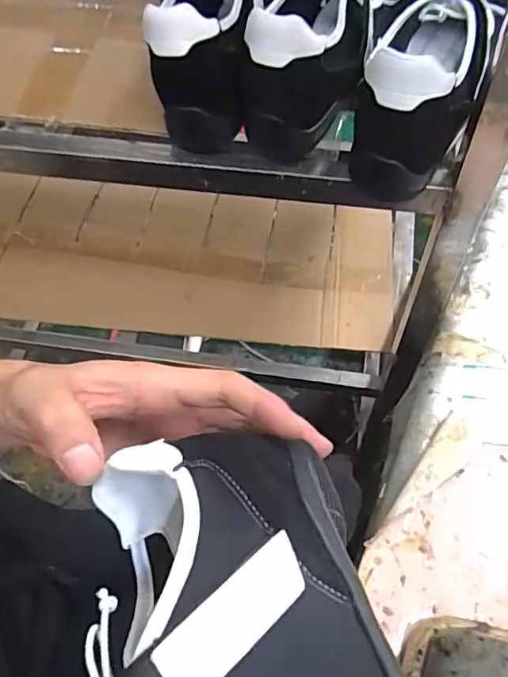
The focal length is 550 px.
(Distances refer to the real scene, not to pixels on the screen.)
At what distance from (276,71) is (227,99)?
43 mm

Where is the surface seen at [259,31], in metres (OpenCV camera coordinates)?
(0.004, -0.204, 0.356)

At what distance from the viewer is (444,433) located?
0.451 metres

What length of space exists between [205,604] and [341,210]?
762 millimetres

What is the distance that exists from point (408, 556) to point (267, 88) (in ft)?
1.193

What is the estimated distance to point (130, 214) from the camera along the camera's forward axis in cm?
90.8

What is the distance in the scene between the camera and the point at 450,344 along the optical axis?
51.3cm

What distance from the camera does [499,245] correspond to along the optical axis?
0.566m

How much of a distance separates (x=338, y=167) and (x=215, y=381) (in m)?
0.221

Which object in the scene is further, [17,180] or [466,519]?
[17,180]

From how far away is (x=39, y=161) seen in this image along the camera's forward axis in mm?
470

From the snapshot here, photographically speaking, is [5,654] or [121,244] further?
[121,244]

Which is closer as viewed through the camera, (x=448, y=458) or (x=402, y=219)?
(x=448, y=458)

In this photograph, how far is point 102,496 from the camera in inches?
9.94

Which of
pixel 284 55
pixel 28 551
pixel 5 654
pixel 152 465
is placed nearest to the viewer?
pixel 152 465

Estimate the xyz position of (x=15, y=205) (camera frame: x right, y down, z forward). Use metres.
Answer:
(-0.409, -0.229, 0.944)

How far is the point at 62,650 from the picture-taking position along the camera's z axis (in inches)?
16.91

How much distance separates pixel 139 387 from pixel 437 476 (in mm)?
272

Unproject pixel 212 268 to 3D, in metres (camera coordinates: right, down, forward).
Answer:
(-0.064, -0.111, 0.855)

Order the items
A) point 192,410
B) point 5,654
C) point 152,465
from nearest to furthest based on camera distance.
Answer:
1. point 152,465
2. point 192,410
3. point 5,654

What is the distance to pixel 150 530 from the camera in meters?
0.268

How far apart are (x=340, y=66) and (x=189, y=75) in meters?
0.111

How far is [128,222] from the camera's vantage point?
905 millimetres
